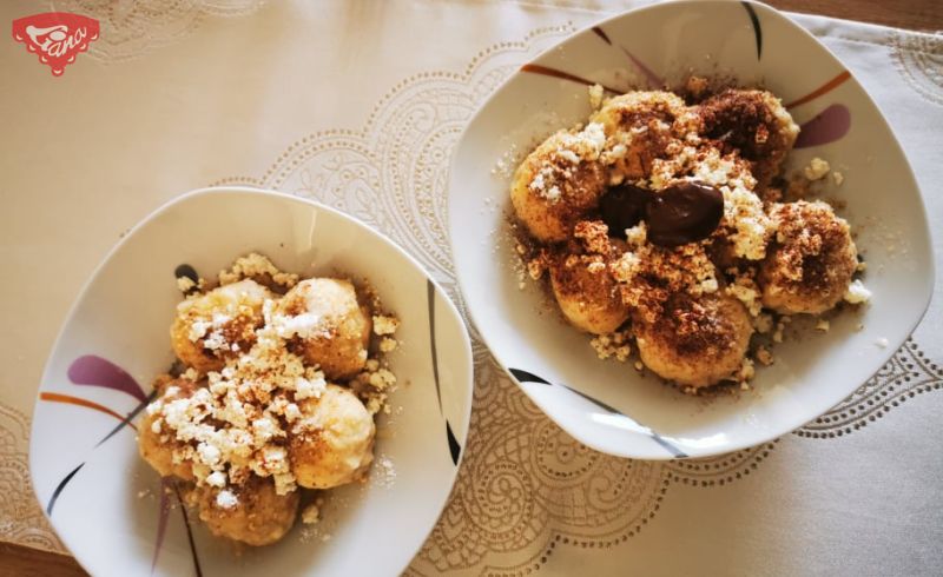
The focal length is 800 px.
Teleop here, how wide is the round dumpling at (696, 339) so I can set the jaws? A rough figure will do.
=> 5 centimetres
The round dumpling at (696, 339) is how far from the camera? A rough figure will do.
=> 35 centimetres
